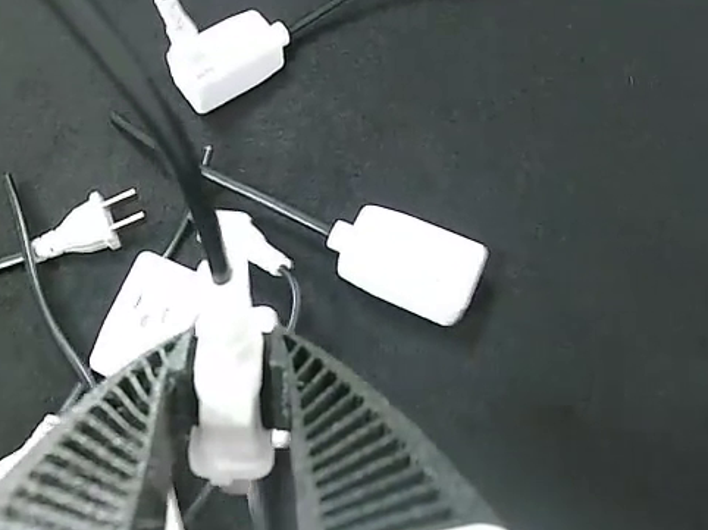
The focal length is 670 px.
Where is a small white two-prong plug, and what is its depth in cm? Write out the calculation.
Position in the image: (87, 231)
Edges: (84, 203), (91, 251)
Apparent size = sqrt((91 - 84)**2 + (251 - 203)**2) = 49 px
Real size ~ 2.0 cm
Distance = focal length * real size / apparent size = 670 * 2.0 / 49 = 27.3 cm
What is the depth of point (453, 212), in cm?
27.0
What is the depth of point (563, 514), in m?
0.22
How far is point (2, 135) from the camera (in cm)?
31.7
